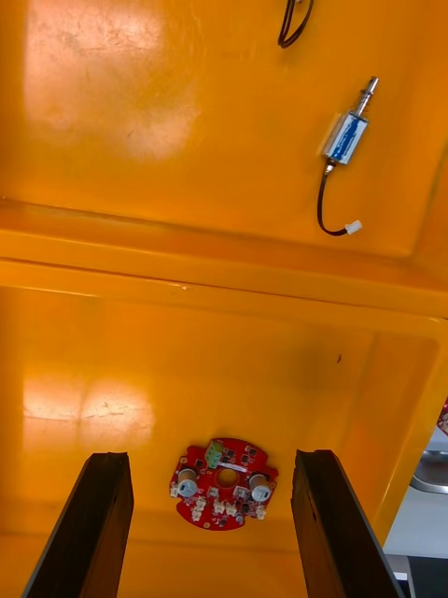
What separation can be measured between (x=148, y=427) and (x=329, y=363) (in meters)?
0.158

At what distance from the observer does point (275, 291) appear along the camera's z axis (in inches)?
8.11

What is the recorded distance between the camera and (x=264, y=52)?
0.734ft

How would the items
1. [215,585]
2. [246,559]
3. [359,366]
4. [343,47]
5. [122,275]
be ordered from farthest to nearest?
[246,559]
[215,585]
[359,366]
[343,47]
[122,275]

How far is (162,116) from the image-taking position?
0.234 m

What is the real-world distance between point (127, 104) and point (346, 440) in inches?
12.23

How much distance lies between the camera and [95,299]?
0.269m

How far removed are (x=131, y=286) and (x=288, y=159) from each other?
13.5 cm

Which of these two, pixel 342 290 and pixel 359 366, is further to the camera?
pixel 359 366

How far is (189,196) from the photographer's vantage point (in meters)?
0.250

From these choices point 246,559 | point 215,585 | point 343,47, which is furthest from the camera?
point 246,559

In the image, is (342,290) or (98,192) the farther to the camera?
(98,192)

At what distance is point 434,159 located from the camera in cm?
24.7

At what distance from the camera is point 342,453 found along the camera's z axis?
12.57 inches

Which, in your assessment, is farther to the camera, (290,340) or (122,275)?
(290,340)

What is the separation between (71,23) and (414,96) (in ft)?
0.715

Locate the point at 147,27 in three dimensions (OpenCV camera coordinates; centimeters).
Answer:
(-4.0, -15.7, 21.7)

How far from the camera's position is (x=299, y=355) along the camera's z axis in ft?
0.953

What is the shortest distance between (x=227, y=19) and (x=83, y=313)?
0.215m

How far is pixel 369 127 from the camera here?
9.44 inches

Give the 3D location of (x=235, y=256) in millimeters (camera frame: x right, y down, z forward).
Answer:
(12, -19, 212)

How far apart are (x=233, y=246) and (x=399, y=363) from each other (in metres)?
0.145

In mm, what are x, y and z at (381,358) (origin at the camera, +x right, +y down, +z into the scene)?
(128, 52, 280)
